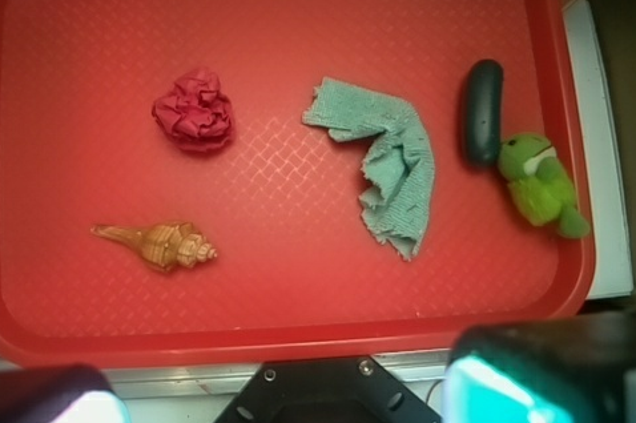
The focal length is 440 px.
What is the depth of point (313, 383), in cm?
26.5
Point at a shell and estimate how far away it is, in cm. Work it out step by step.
Location: (160, 245)
Opposite edges: (153, 226), (155, 268)
Span in pixels = sqrt((155 - 153)**2 + (268 - 226)**2) = 42 px
True span ~ 2.6 cm
Distance = focal length * true span / span in pixels = 440 * 2.6 / 42 = 27.2 cm
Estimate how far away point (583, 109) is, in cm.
29.9
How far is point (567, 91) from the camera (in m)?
0.29
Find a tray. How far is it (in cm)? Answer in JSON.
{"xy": [88, 44], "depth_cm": 29.0}
